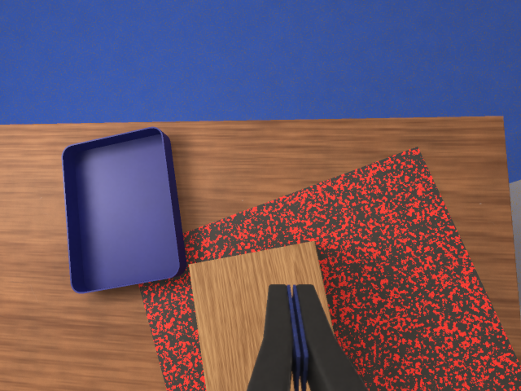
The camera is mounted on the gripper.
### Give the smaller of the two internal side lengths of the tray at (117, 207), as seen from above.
5.1 inches

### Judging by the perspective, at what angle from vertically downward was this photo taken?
12°

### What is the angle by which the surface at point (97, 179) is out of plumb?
90°

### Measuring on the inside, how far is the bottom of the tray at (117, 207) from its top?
0.9 inches

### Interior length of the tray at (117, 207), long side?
7.0 inches

